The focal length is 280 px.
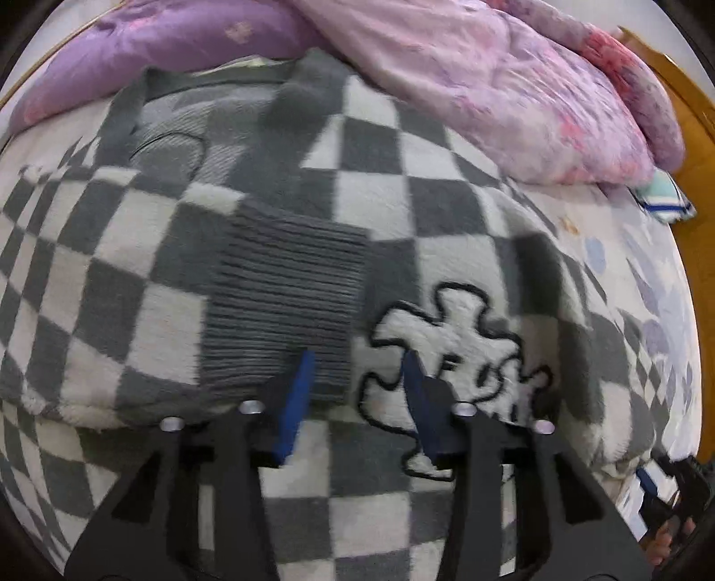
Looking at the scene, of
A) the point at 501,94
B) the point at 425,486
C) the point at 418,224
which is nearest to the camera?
the point at 425,486

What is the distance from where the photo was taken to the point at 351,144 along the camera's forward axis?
0.176 metres

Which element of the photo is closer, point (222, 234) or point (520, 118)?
point (222, 234)

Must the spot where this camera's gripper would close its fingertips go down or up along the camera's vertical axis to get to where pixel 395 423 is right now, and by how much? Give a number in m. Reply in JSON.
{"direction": "down", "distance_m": 0.036}

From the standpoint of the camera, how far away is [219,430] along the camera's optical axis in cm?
6.6

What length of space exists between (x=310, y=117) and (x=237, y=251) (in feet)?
0.404

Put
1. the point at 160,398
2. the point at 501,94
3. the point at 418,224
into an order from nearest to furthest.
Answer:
the point at 160,398 < the point at 418,224 < the point at 501,94

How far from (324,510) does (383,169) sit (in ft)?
0.690

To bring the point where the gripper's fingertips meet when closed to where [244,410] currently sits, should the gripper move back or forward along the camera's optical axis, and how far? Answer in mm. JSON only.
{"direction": "back", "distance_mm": 55}

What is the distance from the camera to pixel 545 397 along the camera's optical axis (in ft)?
0.452

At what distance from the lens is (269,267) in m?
0.131

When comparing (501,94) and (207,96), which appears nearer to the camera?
(207,96)

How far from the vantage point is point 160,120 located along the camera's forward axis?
0.151 m

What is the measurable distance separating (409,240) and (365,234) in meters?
0.026

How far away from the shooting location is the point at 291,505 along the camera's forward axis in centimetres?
10.7

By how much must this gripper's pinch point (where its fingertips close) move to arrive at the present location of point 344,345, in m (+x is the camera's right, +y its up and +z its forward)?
(-0.007, 0.007, 0.005)

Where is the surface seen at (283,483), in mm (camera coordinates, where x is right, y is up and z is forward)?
(-38, -99, 111)

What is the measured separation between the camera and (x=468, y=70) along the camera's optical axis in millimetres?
221

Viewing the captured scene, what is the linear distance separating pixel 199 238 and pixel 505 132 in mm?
311

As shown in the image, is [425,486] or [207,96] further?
[207,96]

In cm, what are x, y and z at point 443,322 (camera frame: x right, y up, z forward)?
(4.7, -1.9, 14.8)

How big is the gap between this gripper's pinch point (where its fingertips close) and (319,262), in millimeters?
53

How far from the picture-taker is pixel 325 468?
118 mm

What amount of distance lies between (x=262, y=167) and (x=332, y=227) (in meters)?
0.065

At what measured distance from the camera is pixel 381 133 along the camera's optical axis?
18.7cm

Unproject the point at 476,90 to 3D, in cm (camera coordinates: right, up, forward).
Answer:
(12.8, 21.8, 22.4)

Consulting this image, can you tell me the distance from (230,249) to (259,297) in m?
0.029
